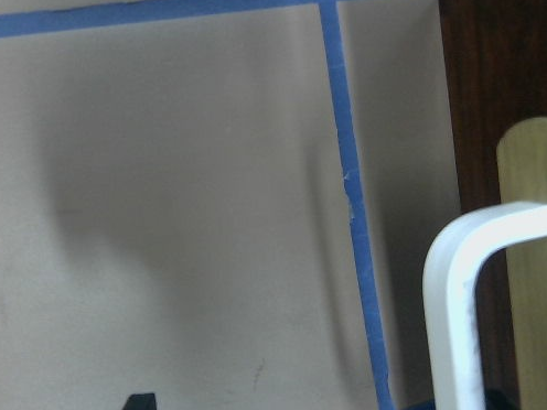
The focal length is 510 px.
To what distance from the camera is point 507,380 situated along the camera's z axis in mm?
210

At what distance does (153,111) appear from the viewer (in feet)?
0.82

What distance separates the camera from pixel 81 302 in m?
0.25

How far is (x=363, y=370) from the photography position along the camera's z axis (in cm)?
28.9

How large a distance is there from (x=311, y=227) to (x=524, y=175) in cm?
12.2

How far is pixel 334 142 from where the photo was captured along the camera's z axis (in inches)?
10.80

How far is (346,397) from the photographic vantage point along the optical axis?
0.29 meters

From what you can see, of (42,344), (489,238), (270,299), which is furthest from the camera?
(270,299)

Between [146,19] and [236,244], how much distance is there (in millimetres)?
118

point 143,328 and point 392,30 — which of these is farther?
point 392,30

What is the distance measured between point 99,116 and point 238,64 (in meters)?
0.07

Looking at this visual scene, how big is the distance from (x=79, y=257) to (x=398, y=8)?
0.21 metres

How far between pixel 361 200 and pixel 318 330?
75 mm

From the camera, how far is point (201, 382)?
10.44 inches

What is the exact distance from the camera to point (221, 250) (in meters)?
0.26

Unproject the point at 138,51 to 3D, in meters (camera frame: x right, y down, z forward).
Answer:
(-0.064, -0.073, 0.245)

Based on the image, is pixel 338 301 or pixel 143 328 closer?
pixel 143 328

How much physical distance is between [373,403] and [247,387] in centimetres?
7.6

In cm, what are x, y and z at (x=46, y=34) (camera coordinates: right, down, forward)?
(-10.3, -7.7, 23.4)

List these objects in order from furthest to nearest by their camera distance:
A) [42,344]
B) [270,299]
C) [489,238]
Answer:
[270,299] > [42,344] > [489,238]

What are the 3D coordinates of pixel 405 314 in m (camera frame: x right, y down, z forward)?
(0.076, 0.063, 0.293)

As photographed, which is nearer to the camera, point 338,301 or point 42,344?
point 42,344

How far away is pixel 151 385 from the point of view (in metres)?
0.26
